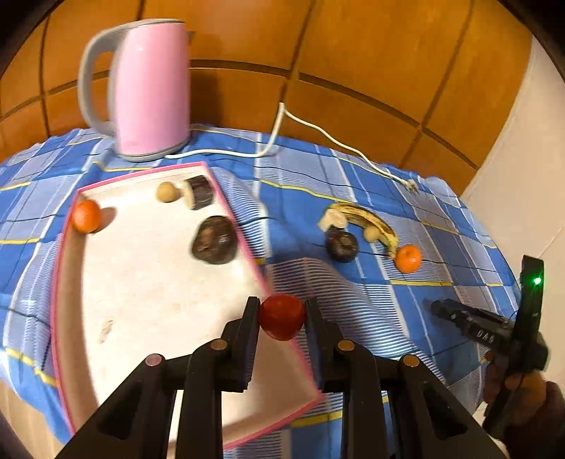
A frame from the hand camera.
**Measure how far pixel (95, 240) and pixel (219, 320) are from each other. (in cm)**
about 17.2 centimeters

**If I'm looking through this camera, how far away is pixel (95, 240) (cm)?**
about 17.9 centimeters

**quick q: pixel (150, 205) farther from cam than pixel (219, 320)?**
yep

